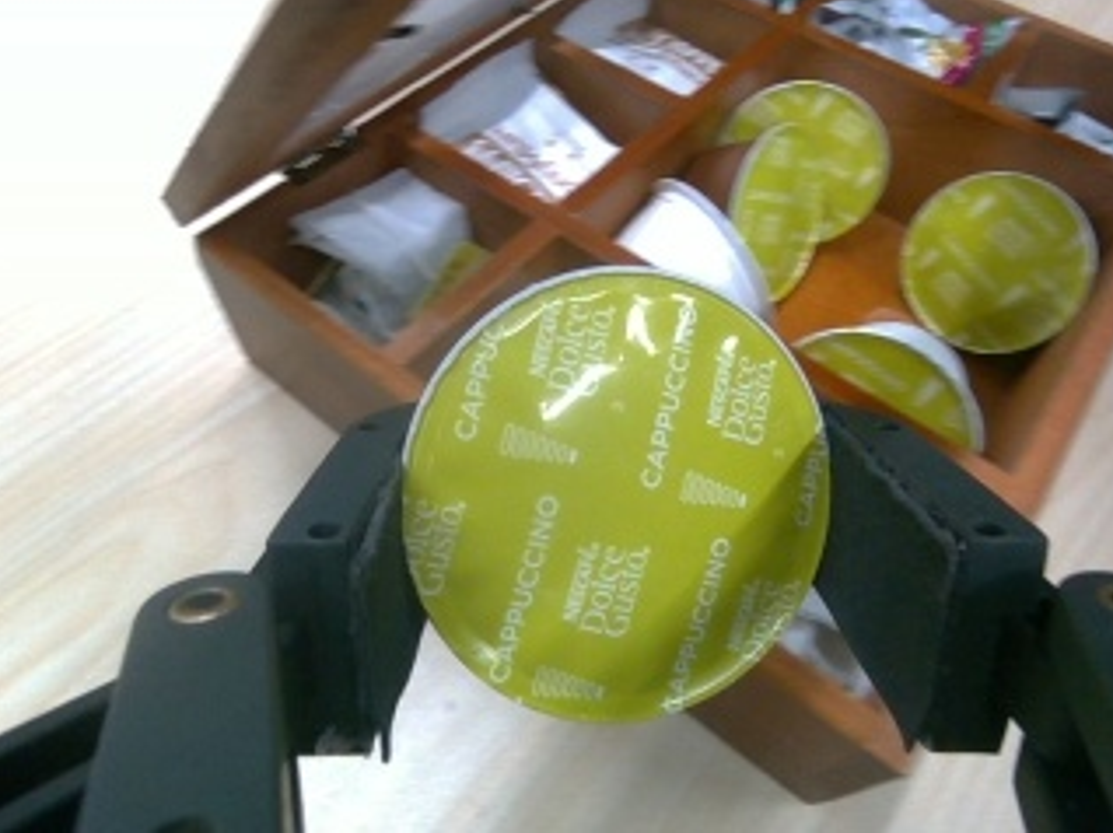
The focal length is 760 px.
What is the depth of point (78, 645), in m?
0.186
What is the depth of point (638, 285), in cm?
8.4
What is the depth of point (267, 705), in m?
0.054
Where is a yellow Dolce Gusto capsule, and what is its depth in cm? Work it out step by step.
Location: (617, 449)
Edges: (616, 271), (616, 719)
Apparent span = 719 - 271 = 448 px
True span ≈ 5.1 cm
Depth = focal length * true span / apparent span = 760 * 5.1 / 448 = 8.7 cm
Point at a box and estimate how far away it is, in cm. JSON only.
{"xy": [351, 64], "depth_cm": 12.0}
